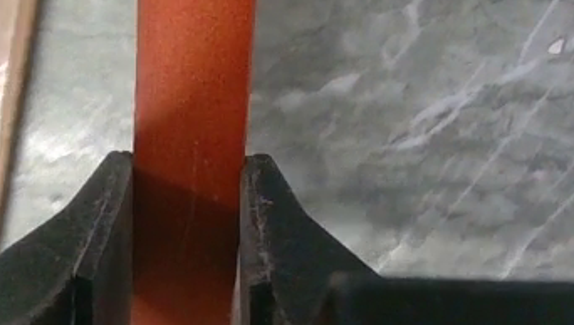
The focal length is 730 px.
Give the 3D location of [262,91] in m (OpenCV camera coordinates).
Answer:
(-0.006, -0.016, 0.162)

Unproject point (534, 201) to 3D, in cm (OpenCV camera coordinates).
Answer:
(5.5, 0.8, 17.0)

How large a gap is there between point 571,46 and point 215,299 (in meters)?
0.090

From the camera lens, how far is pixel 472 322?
3.4cm

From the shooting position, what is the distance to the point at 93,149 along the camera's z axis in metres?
0.168

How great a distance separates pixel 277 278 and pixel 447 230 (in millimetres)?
97

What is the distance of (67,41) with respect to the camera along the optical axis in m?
0.159

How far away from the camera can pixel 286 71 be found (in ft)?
0.525

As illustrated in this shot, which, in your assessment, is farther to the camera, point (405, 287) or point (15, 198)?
point (15, 198)

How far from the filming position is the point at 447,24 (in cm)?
15.5

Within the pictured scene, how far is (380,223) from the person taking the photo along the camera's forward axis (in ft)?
0.568

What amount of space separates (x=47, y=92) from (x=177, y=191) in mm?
51

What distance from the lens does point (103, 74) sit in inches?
6.35

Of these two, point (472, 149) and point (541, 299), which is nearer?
point (541, 299)

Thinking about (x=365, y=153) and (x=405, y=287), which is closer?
(x=405, y=287)

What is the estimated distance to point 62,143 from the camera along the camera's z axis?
168mm

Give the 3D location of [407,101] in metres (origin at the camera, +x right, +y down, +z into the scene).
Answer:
(0.026, -0.014, 0.162)

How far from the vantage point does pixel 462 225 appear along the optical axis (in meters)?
0.172

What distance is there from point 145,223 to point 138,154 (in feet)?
0.044

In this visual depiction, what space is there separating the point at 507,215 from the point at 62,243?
0.110 metres

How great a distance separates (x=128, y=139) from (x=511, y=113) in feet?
0.280
